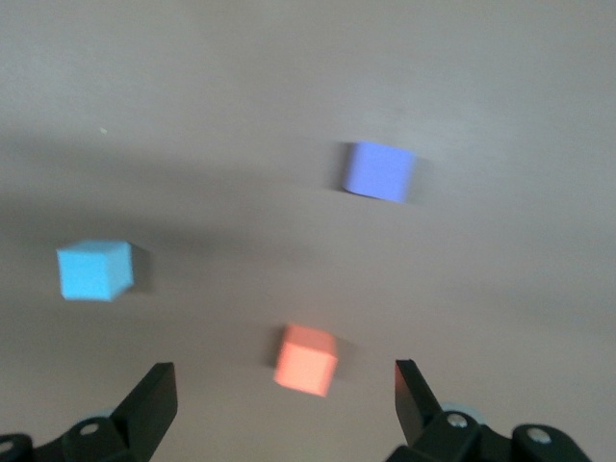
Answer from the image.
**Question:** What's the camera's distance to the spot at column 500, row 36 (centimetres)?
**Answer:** Around 44.7 cm

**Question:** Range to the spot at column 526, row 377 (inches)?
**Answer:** Around 21.6 in

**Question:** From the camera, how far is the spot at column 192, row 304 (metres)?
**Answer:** Around 0.528 m

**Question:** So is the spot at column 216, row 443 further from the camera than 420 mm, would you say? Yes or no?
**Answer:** Yes

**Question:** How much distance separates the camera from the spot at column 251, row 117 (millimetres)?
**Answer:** Around 471 mm

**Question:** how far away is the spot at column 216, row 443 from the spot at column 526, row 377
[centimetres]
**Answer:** Around 48.3 cm

